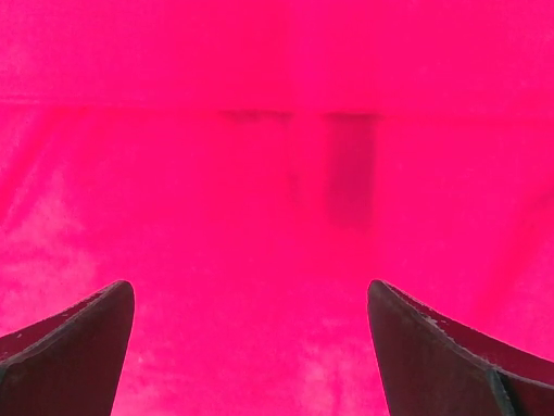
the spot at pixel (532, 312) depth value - 0.195 metres
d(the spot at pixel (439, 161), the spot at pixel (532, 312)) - 0.082 metres
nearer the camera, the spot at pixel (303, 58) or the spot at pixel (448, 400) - the spot at pixel (448, 400)
